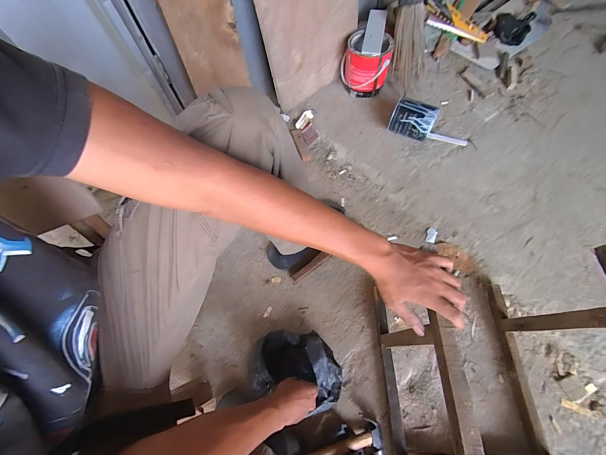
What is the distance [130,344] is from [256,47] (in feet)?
2.846

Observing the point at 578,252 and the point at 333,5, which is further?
the point at 333,5

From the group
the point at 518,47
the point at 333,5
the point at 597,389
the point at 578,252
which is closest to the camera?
the point at 597,389

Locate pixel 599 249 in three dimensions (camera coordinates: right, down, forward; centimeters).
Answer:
(46.1, 3.5, 40.9)

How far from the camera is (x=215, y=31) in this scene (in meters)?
0.717

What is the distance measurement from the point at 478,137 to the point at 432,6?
1.688 feet

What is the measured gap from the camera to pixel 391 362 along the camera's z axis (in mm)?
617

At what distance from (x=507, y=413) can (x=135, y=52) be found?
4.093 feet

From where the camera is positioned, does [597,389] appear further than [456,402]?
Yes

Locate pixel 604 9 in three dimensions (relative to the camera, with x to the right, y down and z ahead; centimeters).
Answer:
(131.0, -94.5, 114.2)

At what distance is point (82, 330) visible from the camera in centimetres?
26.1

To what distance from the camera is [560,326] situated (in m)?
0.481

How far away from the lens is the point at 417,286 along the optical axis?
1.196 ft

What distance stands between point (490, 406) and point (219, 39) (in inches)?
45.35

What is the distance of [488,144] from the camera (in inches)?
34.21

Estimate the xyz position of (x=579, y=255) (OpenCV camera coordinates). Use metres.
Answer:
(0.730, 0.074, 0.695)

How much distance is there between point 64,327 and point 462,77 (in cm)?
130.9

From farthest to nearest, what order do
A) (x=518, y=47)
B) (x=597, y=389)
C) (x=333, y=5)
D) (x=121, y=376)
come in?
1. (x=518, y=47)
2. (x=333, y=5)
3. (x=597, y=389)
4. (x=121, y=376)

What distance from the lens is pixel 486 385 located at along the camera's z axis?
24.21 inches

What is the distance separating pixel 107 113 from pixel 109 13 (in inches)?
25.46

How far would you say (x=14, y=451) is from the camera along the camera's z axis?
187mm

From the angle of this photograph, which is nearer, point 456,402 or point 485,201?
point 456,402

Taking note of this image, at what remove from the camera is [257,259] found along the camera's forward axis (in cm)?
77.8
